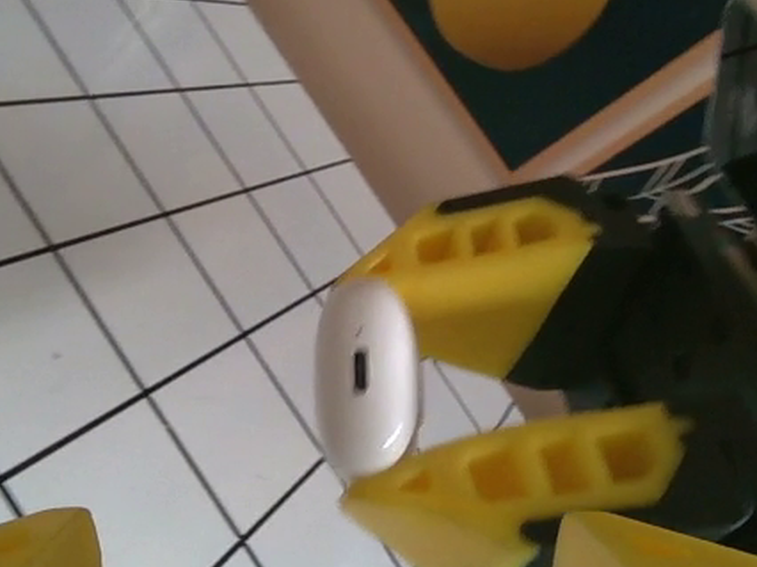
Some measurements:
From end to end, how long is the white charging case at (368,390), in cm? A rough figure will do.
roughly 4 cm
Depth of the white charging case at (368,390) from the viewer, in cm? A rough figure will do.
roughly 14 cm
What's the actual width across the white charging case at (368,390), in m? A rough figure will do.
roughly 0.02 m
